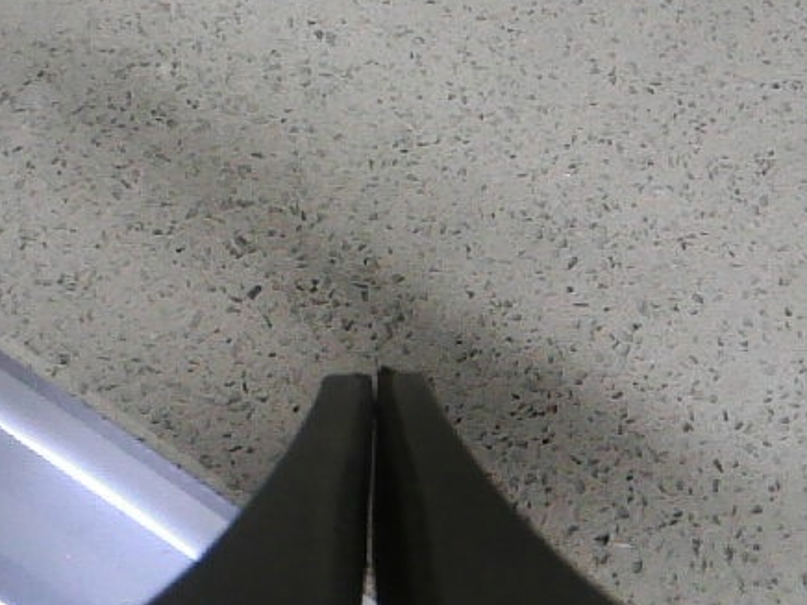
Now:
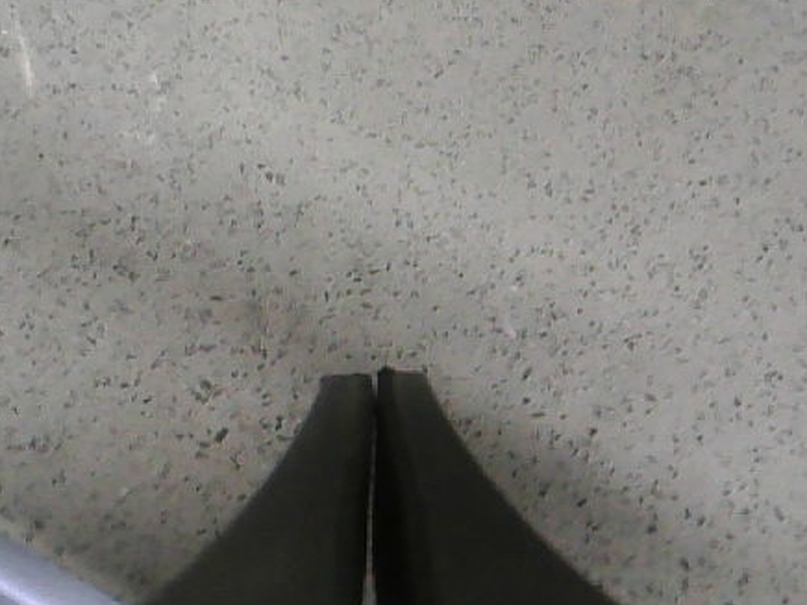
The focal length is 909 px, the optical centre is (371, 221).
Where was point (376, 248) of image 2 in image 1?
[427, 121]
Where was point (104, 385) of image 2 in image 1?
[137, 230]
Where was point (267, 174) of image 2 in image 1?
[317, 33]
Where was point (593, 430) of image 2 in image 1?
[636, 325]
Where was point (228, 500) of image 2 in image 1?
[258, 356]
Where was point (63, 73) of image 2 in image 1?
out of view
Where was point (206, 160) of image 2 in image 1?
[254, 10]
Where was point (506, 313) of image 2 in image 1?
[556, 199]
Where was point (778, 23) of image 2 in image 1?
out of view
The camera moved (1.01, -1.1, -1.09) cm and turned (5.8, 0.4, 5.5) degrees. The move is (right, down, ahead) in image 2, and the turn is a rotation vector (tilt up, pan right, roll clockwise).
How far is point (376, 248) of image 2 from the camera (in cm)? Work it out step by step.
Same point in image 1: (427, 121)
Lens distortion: small
Without the rotation = (427, 121) rotated by (-5.8, -0.4, -5.5) degrees = (415, 209)
Parallax in x = 415 - 376 = 39 px
Pixels from centre = 415 - 371 = 44 px
Depth = (focal length * move right - pixels from centre * move ahead) / parallax = (909 * 1.01 - 44 * (-1.09)) / 39 = (918.09 - (-47.96)) / 39 = 966.05 / 39 = 24.8 cm
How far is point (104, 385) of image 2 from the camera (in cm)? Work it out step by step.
Same point in image 1: (137, 230)
Lens distortion: small
Without the rotation = (137, 230) rotated by (-5.8, -0.4, -5.5) degrees = (135, 345)
Parallax in y = 345 - 385 = -40 px
Pixels from centre = 345 - 221 = 124 px
Depth = (focal length * move down - pixels from centre * move ahead) / parallax = (909 * (-1.1) - 124 * (-1.09)) / (-40) = (-999.9 - (-135.16)) / (-40) = -864.74 / (-40) = 21.6 cm
